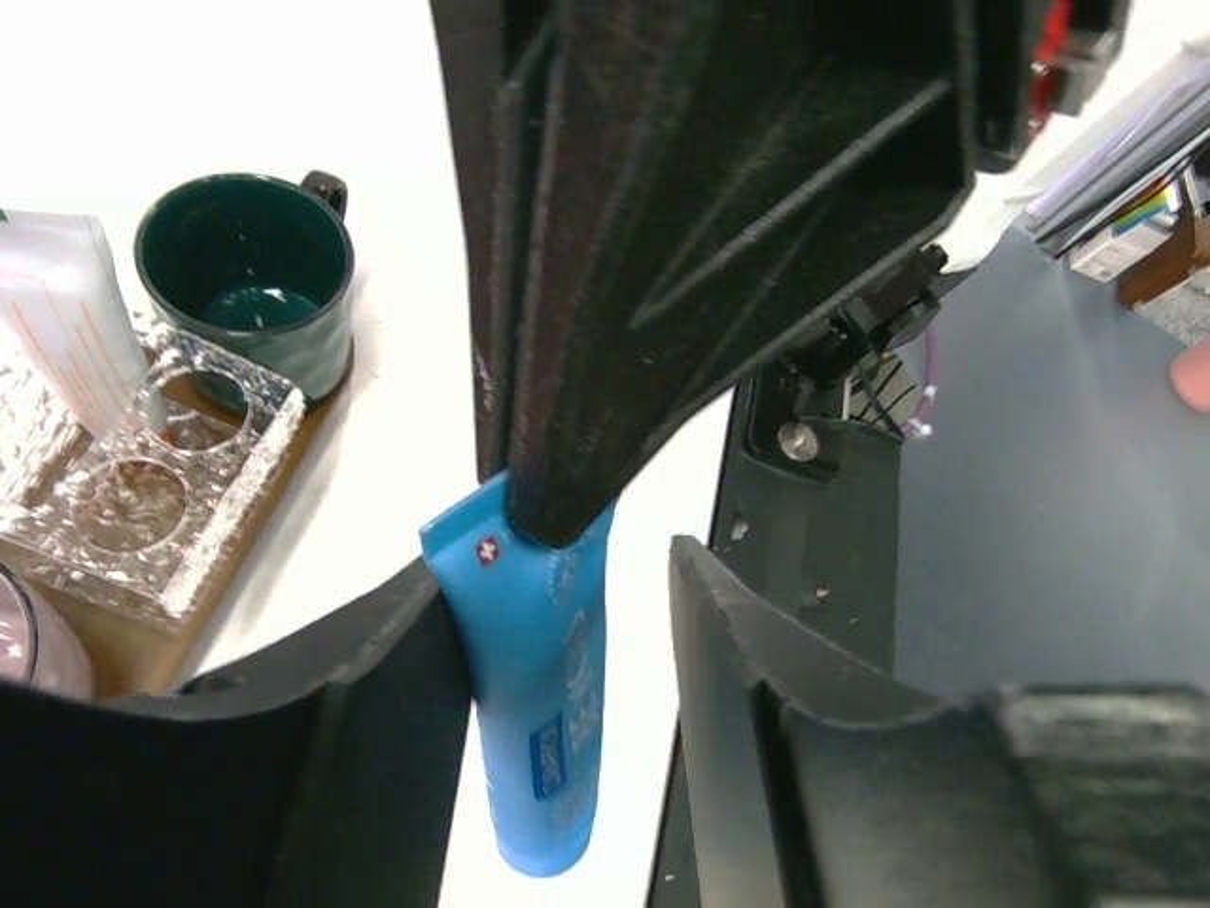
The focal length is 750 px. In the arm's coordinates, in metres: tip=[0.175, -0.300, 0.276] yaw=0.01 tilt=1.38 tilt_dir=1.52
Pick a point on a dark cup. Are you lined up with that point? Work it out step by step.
Dark cup: at (241, 254)
Spot straight below the gripper: (576, 547)
Offset right in the picture ≈ -0.129 m
Offset up in the picture ≈ 0.210 m
Picture right, in the arm's axes = (cos(yaw), sin(yaw)) = (cos(0.01), sin(0.01)) = (1.000, 0.010)
Picture up, in the arm's axes = (-sin(yaw), cos(yaw)) = (-0.010, 1.000)
Move = offset right × picture right + offset up × picture up = -0.129 × (1.000, 0.010) + 0.210 × (-0.010, 1.000) = (-0.131, 0.209) m
Goal = tip + move = (0.175, -0.300) + (-0.131, 0.209) = (0.044, -0.091) m
Length of the move = √((-0.131)² + 0.209²) = 0.247 m
Lined up (within 0.02 m)? 0.247 ≥ 0.02, so no
